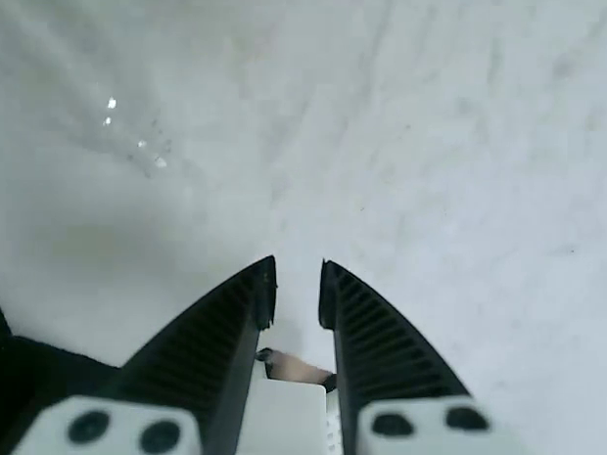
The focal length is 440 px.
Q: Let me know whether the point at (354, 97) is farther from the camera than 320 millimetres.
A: Nope.
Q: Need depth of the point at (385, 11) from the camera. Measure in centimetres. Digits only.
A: 17.9
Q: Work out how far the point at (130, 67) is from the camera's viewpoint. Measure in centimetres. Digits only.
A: 19.2
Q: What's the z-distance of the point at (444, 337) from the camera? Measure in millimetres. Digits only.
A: 248
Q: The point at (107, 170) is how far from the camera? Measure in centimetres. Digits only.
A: 21.2
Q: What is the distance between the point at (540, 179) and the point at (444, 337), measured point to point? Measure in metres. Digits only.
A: 0.099
